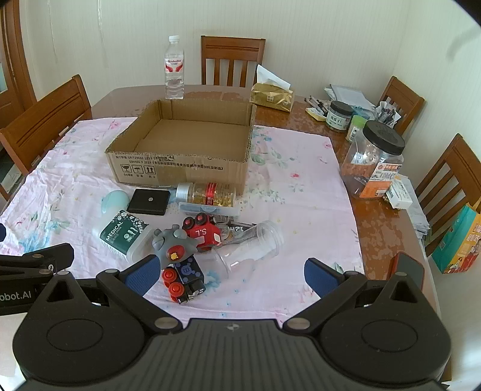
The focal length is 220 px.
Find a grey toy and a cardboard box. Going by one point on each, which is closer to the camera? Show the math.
Grey toy: pixel (173, 244), depth ≈ 25.1 cm
Cardboard box: pixel (186, 140), depth ≈ 47.9 cm
Depths: 25.1 < 47.9
Closer: grey toy
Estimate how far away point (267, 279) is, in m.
0.30
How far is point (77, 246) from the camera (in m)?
0.30
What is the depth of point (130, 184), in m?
0.40
